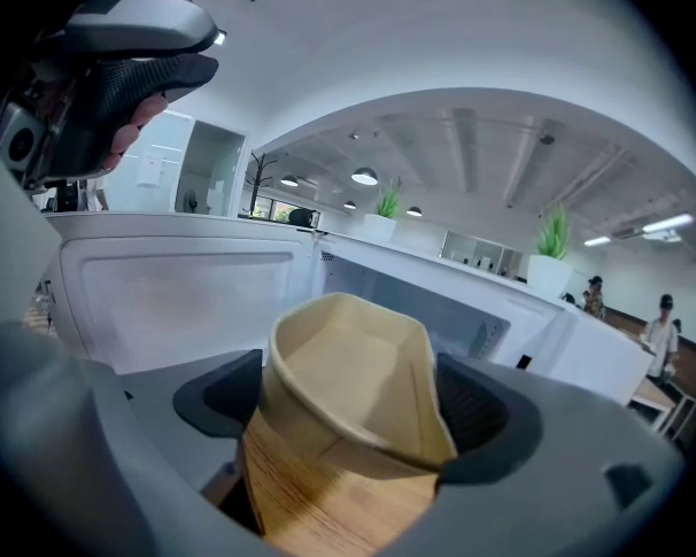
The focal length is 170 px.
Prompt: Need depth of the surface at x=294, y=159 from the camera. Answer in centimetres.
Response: Approx. 509.1 cm

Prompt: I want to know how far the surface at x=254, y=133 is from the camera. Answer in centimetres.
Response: Approx. 223.6 cm

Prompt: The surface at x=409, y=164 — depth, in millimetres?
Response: Approx. 4352 mm

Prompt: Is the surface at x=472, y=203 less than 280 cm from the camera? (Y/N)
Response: N

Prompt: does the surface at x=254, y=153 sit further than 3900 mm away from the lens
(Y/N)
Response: N

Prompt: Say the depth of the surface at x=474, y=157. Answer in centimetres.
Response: Approx. 307.9 cm

